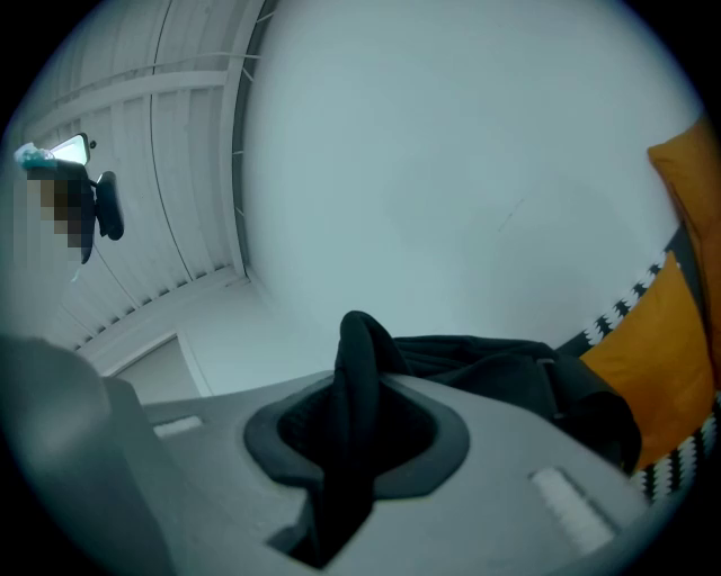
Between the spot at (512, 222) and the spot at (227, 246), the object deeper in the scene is the spot at (227, 246).
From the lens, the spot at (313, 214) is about 77.5 centimetres away.
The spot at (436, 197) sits 41.9 centimetres from the camera.
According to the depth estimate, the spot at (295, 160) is 70.2 centimetres from the camera.
